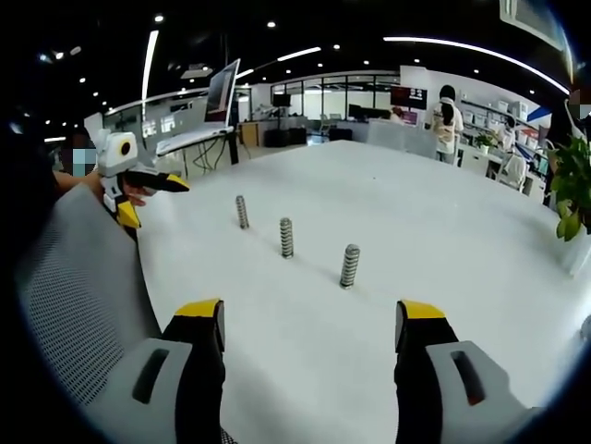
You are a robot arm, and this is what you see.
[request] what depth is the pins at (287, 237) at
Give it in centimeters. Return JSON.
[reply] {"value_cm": 25.0}
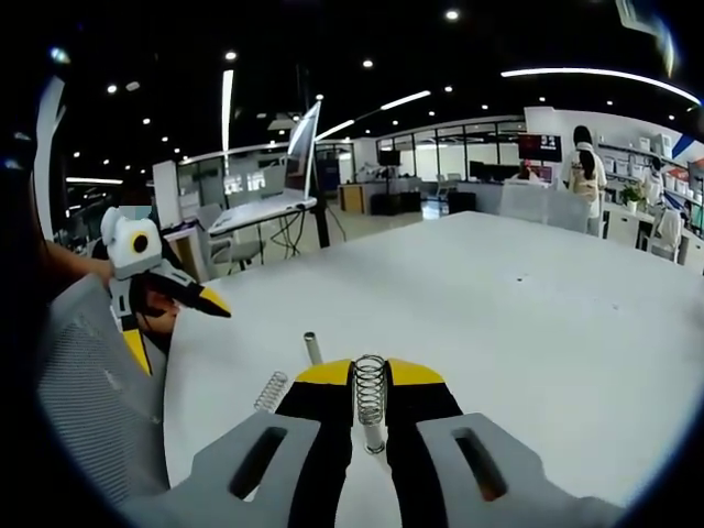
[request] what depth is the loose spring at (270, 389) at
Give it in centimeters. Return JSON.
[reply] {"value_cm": 21.0}
